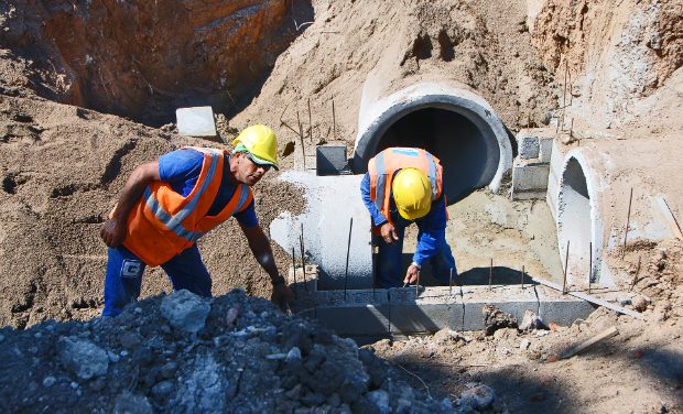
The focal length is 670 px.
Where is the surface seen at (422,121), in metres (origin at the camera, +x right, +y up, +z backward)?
(0.99, 1.05, -8.21)

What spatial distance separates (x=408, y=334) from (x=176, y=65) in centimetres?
545

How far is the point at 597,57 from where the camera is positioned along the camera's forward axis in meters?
7.01

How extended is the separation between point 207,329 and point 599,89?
5464 millimetres

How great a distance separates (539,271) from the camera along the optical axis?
611 cm

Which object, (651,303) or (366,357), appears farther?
(651,303)

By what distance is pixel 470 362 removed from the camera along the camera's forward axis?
4223 millimetres

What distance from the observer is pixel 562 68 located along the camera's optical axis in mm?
7602

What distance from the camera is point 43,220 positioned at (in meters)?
4.96

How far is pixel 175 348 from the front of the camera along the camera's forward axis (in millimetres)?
2807

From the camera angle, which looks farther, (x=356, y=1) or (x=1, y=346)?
(x=356, y=1)

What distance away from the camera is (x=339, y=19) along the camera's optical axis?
28.4 feet

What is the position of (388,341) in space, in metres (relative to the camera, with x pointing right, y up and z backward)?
(0.33, -0.94, -4.68)

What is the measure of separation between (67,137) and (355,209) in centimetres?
270

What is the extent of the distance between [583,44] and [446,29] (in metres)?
1.48

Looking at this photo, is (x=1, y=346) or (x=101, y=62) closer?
(x=1, y=346)

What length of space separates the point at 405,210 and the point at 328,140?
2831 mm

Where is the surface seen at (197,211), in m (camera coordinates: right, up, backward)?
(-0.80, -0.03, -3.75)

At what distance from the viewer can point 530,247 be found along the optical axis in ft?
21.1

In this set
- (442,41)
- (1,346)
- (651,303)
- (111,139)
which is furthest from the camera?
(442,41)

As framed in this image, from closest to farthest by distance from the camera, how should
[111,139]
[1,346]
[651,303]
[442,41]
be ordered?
[1,346]
[651,303]
[111,139]
[442,41]

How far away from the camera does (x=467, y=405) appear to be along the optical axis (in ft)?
10.4

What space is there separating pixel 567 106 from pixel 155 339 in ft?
19.2
